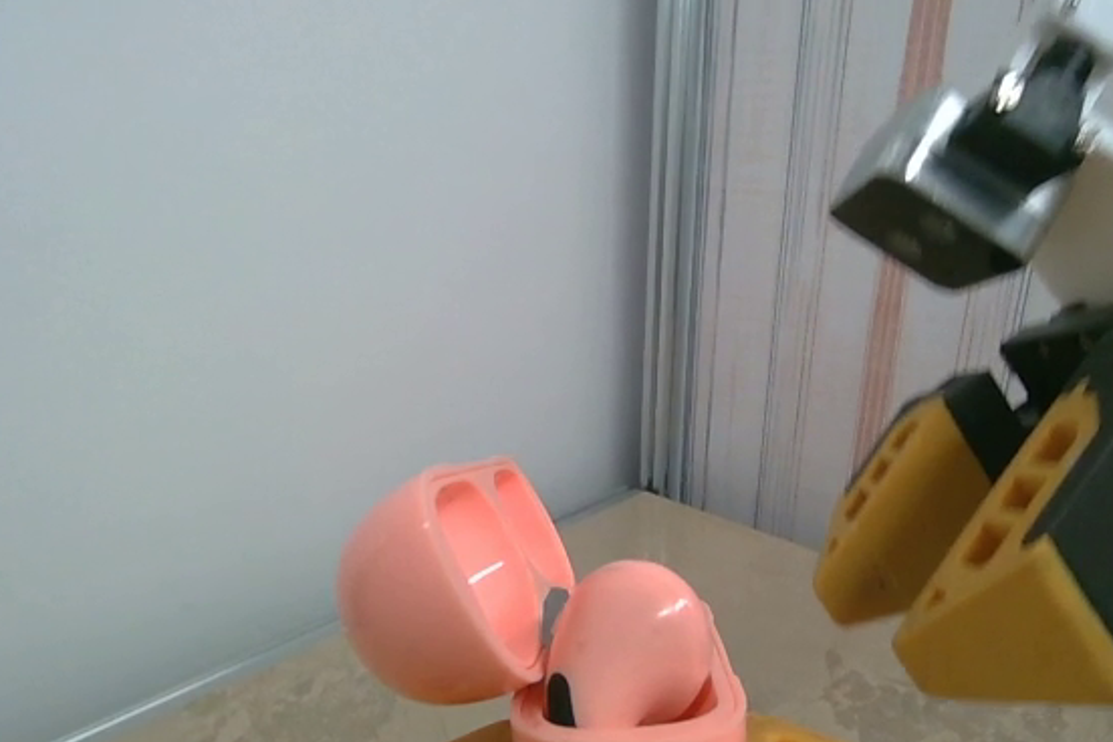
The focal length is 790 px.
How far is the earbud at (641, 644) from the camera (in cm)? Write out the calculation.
Physical size ≈ 1.5 cm
Endpoints: (551, 644), (712, 644)
Apparent size = 712 − 551 = 161 px
Depth = focal length × physical size ÷ apparent size = 790 × 1.5 ÷ 161 = 7.4 cm
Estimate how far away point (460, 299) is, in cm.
76.3
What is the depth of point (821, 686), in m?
0.58
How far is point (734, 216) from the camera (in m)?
0.83
